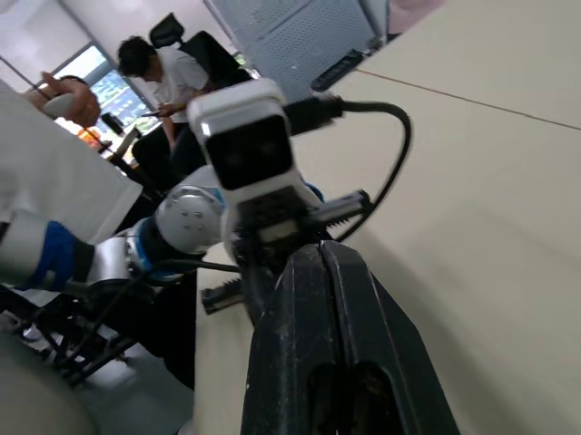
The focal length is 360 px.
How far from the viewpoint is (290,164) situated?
18.5 centimetres

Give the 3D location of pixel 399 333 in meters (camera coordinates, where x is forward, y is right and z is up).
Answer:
(0.064, 0.019, -0.021)

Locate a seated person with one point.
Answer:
(177, 76)

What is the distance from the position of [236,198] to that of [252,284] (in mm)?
47

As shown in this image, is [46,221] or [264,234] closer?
[264,234]

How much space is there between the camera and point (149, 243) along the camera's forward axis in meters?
0.336

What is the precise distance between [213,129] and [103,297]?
26.1 centimetres

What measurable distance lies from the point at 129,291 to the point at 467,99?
437mm

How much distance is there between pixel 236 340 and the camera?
35.2 cm

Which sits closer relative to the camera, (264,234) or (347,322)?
(347,322)

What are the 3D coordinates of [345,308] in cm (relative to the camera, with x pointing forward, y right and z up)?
(6.6, 1.0, -1.7)

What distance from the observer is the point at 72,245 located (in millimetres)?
347

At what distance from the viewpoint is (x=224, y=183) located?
0.602 feet

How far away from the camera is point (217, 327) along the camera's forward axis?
38.2cm

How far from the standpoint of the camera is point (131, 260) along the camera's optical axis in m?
0.348

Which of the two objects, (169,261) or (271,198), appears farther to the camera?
(169,261)

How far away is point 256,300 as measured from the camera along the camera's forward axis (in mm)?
179
